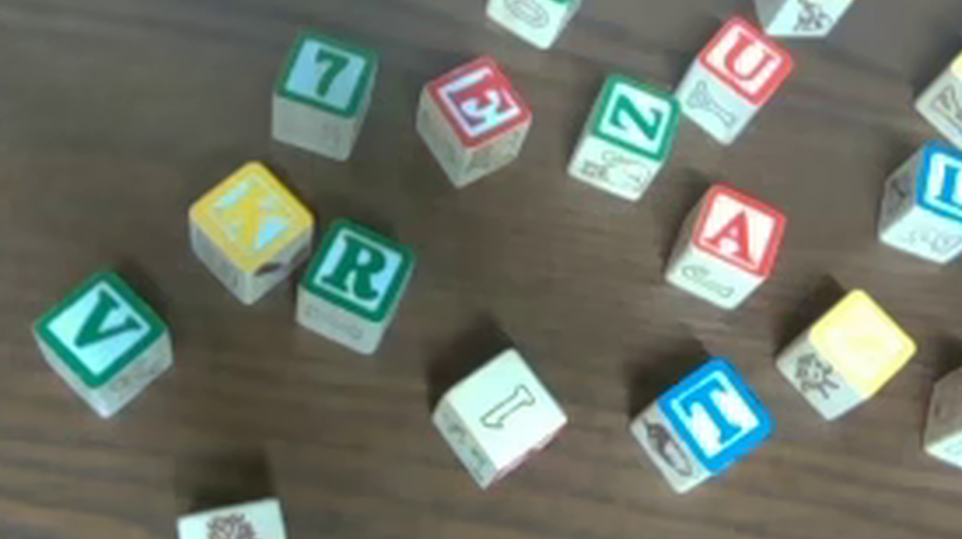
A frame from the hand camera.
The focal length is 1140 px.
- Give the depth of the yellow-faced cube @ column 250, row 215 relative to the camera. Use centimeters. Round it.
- 37 centimetres
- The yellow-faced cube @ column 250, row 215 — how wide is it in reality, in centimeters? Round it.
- 4 centimetres
